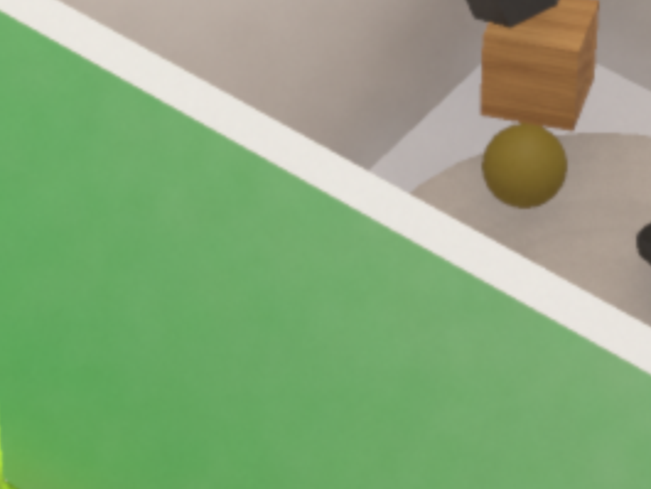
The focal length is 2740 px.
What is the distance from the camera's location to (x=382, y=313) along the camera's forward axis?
28.28 inches

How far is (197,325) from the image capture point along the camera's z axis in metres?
0.779

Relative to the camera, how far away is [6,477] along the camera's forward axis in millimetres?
912

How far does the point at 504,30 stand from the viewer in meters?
0.956

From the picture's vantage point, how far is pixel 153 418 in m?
0.827

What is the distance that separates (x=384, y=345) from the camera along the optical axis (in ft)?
2.383

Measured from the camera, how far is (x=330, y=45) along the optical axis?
3.064 feet

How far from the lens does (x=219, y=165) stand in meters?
0.724
